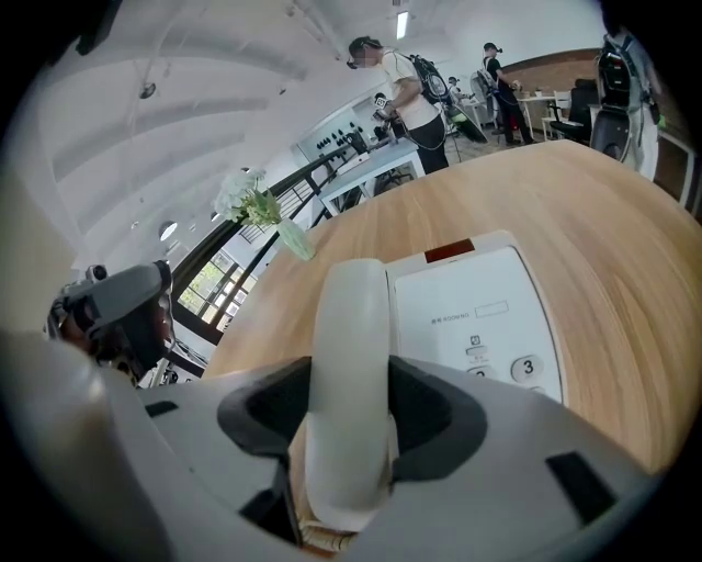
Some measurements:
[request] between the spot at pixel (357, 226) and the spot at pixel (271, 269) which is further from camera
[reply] The spot at pixel (271, 269)
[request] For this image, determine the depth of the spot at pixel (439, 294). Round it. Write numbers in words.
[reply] Eleven centimetres
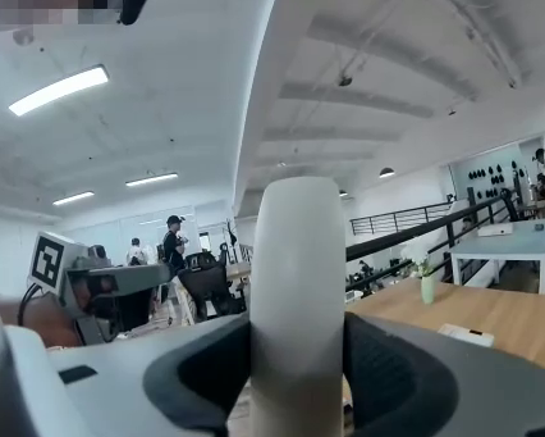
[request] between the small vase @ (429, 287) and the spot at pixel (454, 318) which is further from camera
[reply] The small vase @ (429, 287)
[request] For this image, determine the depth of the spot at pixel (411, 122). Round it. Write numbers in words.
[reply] Four hundred ninety-one centimetres
